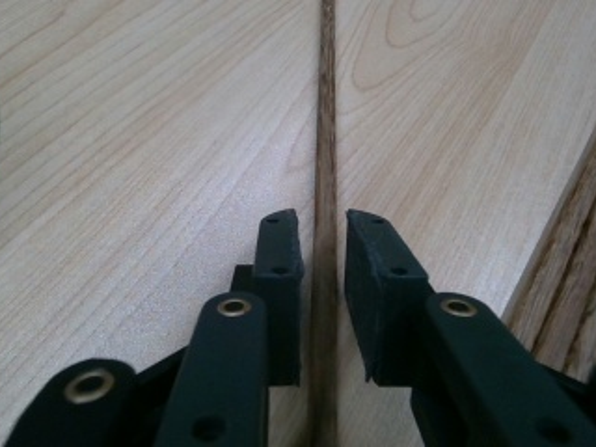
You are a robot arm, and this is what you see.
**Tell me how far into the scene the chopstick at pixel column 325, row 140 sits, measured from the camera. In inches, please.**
5.4 in

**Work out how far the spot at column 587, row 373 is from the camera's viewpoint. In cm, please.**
10.2 cm

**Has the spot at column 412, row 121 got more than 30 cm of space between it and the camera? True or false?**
False

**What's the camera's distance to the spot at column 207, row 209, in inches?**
4.8 in

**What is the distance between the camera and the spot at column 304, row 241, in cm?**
10.2 cm

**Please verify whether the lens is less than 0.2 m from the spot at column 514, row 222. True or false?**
True

